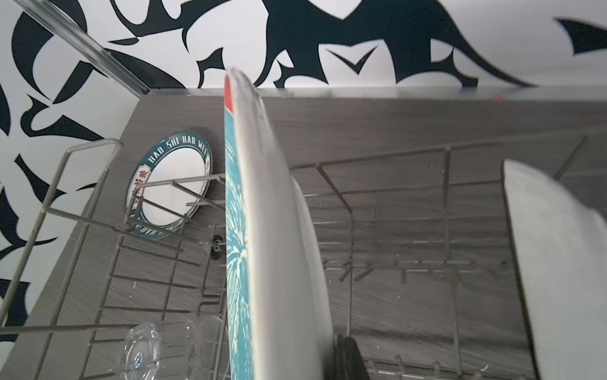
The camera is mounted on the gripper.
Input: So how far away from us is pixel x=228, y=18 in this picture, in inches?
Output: Approximately 18.6 in.
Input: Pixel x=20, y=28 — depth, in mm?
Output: Approximately 595 mm.
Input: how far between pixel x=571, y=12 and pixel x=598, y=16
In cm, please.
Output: Approximately 2.6 cm.
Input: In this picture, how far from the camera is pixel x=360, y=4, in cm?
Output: Approximately 37.2 cm.
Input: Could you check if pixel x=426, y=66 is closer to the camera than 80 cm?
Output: Yes.
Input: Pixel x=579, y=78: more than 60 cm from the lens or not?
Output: No.
